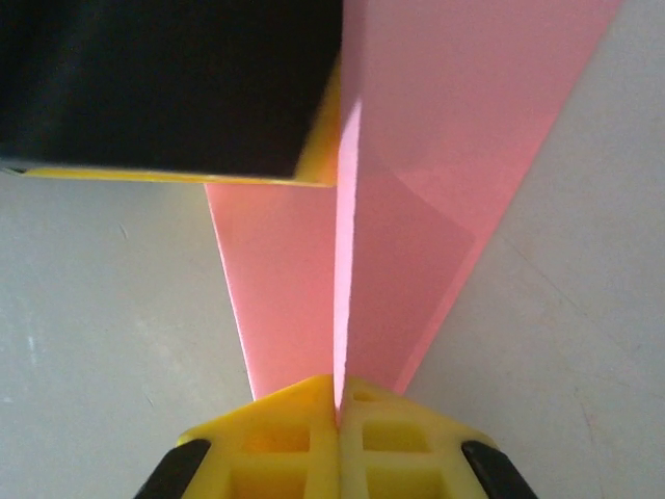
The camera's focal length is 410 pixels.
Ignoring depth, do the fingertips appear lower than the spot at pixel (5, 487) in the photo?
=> No.
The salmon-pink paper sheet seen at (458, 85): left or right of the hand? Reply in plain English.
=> right
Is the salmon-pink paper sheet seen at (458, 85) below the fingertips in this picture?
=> No.
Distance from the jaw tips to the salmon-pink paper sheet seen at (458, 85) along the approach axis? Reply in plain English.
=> The salmon-pink paper sheet seen at (458, 85): 4.9 centimeters.
